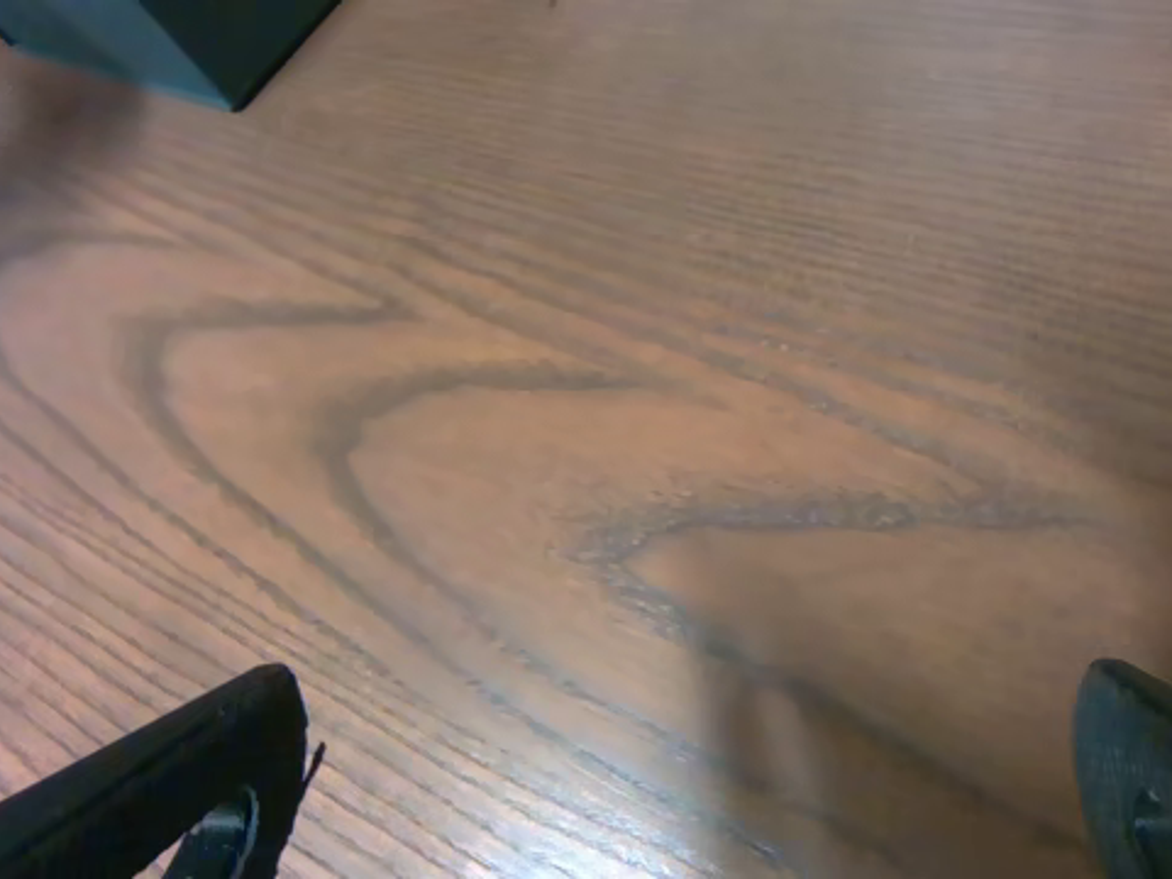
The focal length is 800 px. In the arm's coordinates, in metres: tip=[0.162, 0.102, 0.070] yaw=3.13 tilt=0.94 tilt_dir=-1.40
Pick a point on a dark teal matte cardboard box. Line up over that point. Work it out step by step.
Dark teal matte cardboard box: at (150, 37)
Where the gripper would land: (773, 784)
Gap right in the image ~ -0.219 m
Gap up in the image ~ 0.256 m
Image right, in the arm's axes = (cos(yaw), sin(yaw)) = (cos(3.13), sin(3.13)) = (-1.000, 0.012)
Image up, in the arm's axes = (-sin(yaw), cos(yaw)) = (-0.012, -1.000)
Move = gap right * image right + gap up * image up = -0.219 * (-1.000, 0.012) + 0.256 * (-0.012, -1.000) = (0.216, -0.259) m
Target = tip + move = (0.162, 0.102) + (0.216, -0.259) = (0.378, -0.157) m
Distance to move = sqrt(0.216**2 + (-0.259)**2) = 0.337 m
Lined up before moving (within 0.02 m)? 0.337 >= 0.02, so no
